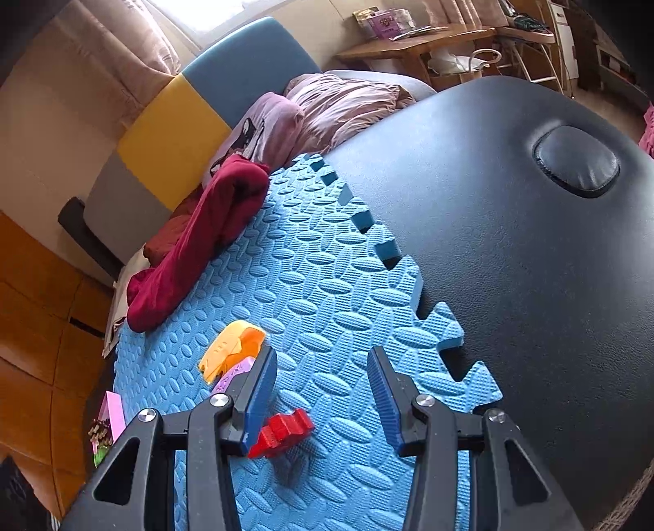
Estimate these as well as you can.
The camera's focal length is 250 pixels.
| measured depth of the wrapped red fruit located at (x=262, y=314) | Not in this picture |
| orange toy position in the image | (x=233, y=349) |
| range the spot at pixel (x=242, y=87) to the black padded table located at (x=531, y=245) | 34.8 in |
